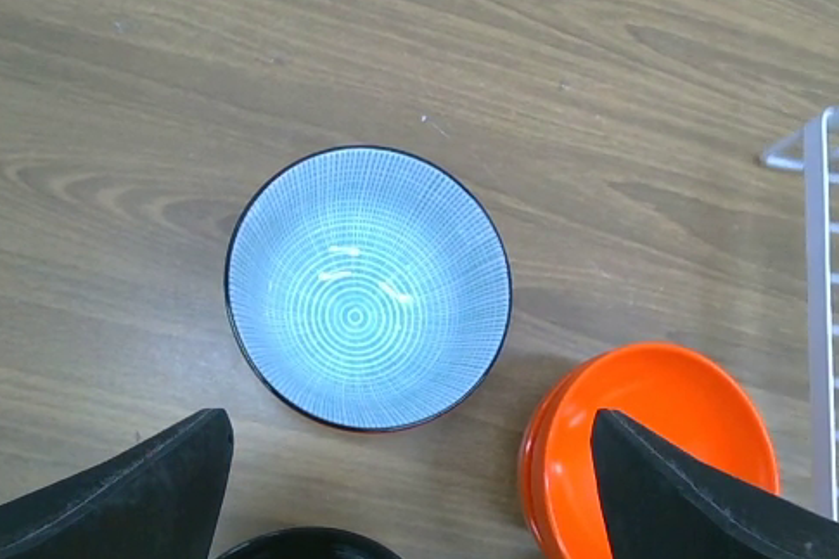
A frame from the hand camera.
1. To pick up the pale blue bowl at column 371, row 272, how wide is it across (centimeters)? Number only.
11.1
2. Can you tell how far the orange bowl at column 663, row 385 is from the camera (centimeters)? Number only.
29.5
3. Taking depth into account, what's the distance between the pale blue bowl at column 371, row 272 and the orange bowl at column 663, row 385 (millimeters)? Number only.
137
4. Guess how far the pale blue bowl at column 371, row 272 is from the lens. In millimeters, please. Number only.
296
